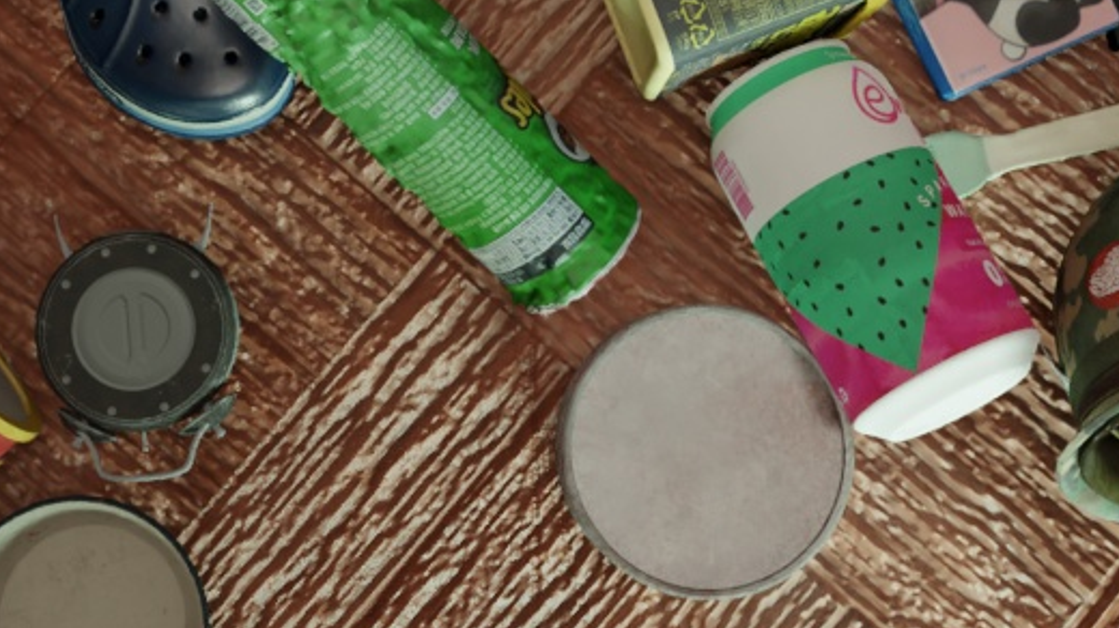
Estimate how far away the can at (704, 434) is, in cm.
89.6
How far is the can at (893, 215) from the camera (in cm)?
87.4
